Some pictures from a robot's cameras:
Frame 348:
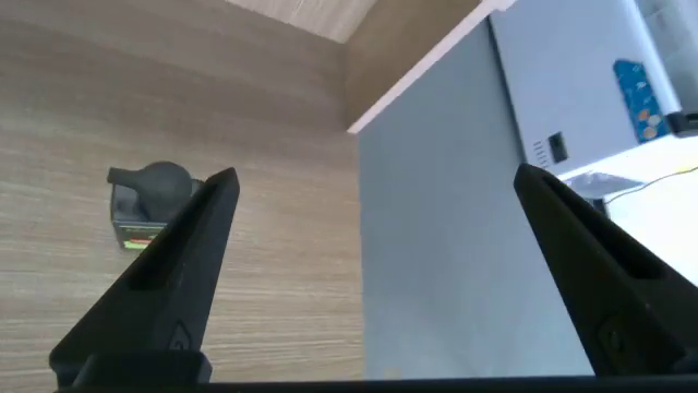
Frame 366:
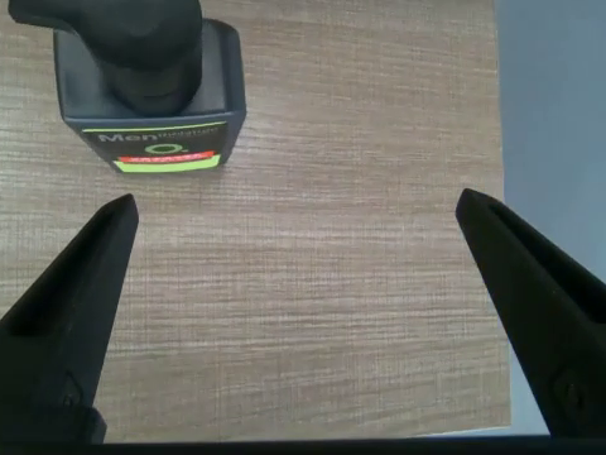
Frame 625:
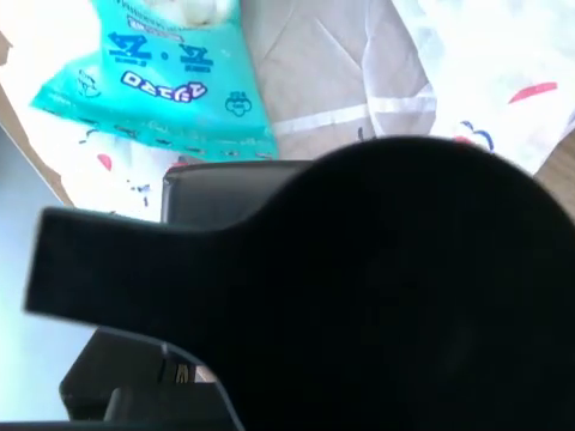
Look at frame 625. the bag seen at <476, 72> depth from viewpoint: 155 millimetres.
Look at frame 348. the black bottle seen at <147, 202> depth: 235 millimetres.
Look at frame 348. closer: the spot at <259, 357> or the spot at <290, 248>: The spot at <259, 357>.
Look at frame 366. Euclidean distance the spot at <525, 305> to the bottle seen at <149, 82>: 117 millimetres.
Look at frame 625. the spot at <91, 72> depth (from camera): 198 millimetres.
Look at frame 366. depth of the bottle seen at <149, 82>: 124 millimetres.
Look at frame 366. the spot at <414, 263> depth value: 271 millimetres.
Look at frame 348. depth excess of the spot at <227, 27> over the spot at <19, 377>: 186 millimetres.
